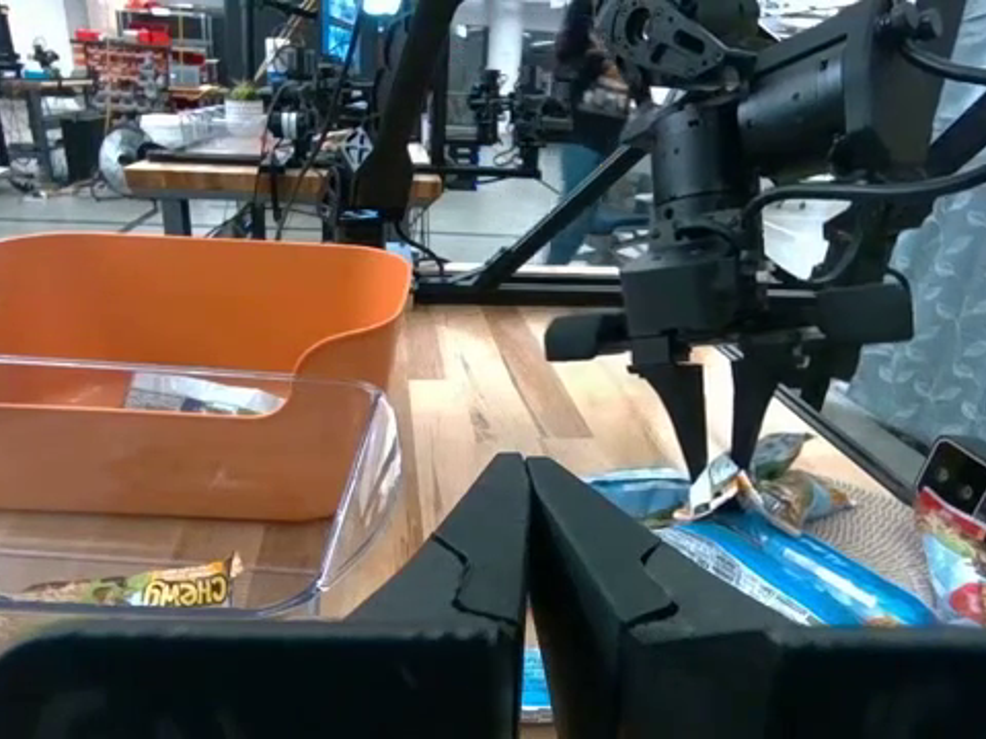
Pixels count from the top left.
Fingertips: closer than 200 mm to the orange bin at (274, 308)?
No.
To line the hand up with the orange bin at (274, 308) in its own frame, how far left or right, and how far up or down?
Left: 165 mm and down: 70 mm.
